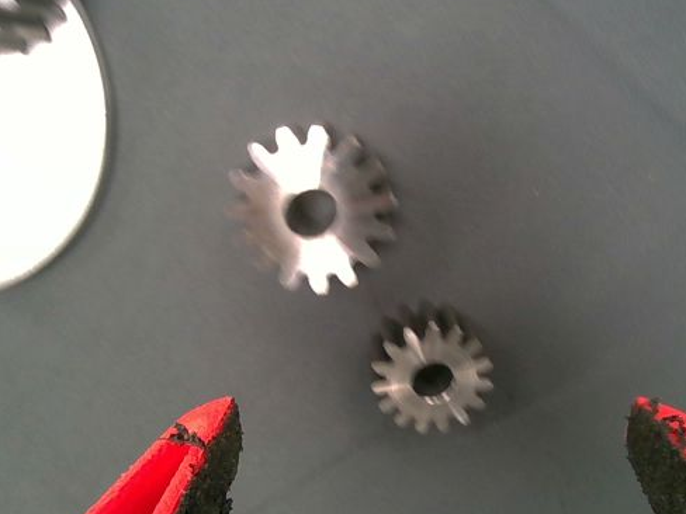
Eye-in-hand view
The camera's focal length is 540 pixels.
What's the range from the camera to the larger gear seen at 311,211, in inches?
6.7 inches
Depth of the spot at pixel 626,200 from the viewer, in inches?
7.1 inches
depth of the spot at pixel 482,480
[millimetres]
219 millimetres
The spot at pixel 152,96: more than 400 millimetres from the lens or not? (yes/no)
no
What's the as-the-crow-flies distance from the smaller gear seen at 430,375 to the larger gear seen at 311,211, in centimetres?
7.3 centimetres
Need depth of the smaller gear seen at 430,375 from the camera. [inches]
7.5 inches
